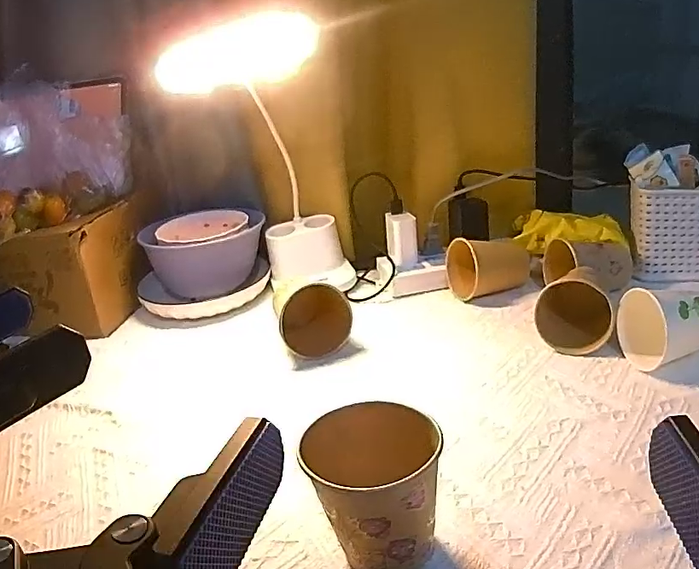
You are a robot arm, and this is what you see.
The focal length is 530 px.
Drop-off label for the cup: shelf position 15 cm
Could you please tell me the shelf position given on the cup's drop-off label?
15 cm

Depth to the white basket at (674, 229), please. In cm, please. Just the number.
52.1

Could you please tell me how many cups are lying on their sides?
Five cups

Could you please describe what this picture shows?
A table with a white textured cloth holds several cups, stacked bowls, a lit desk lamp, a cardboard box and a white basket, with dark gripper parts visible at the edges.

Looking at this photo, what's the depth of the lit desk lamp at (239, 49) (cm)? Just the number.
46.9

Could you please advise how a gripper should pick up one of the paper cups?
Grip it gently around its sides so that it isn't crushed.

